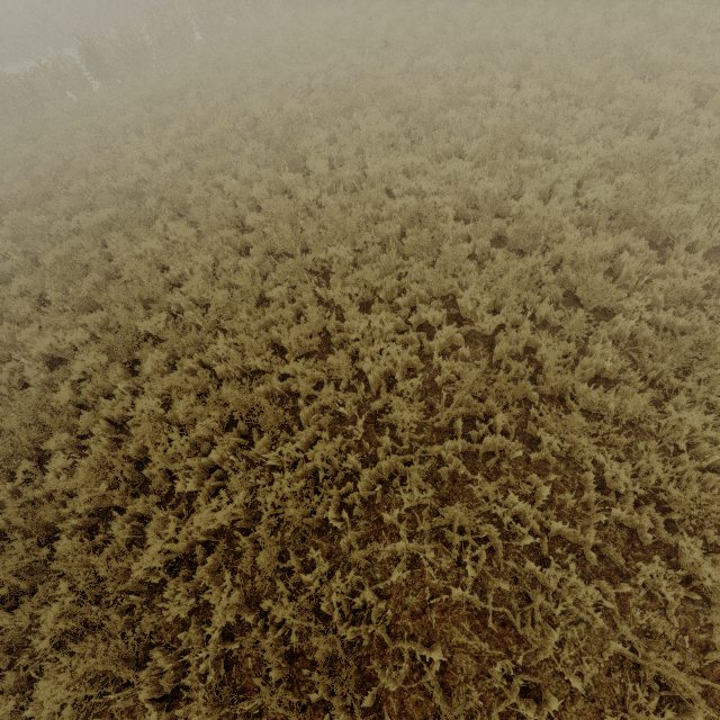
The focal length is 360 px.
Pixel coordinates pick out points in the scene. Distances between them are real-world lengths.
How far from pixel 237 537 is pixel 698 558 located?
4970 millimetres

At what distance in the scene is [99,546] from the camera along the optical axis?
501 cm

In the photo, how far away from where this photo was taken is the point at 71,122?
14.0 m

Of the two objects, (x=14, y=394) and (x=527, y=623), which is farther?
(x=14, y=394)

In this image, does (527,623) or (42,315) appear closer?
(527,623)

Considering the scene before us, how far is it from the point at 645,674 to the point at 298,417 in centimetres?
465

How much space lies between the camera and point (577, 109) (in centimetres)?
801

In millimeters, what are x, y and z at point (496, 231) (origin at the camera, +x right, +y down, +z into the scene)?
(2535, -2389, 6676)

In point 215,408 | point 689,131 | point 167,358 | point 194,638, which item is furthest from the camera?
point 689,131

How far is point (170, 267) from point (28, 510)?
4994mm

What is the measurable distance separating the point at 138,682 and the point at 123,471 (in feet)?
8.05

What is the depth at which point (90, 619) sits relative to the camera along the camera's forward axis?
4.41 meters

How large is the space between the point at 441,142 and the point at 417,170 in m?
0.90

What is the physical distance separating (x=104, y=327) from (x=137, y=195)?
497 centimetres

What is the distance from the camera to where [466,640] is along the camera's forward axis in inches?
147

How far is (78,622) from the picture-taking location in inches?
163

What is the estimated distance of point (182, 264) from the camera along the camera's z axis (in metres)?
7.67

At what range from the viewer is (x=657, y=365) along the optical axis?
462 centimetres

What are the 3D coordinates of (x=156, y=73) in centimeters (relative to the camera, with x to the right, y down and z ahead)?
(-847, -1195, 1502)

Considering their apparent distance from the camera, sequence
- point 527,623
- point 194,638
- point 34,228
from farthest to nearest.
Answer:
point 34,228
point 194,638
point 527,623

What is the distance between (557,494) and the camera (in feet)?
14.1

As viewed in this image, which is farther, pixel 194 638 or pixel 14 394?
pixel 14 394

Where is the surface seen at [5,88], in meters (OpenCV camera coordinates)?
(-16.19, -12.39, 16.42)
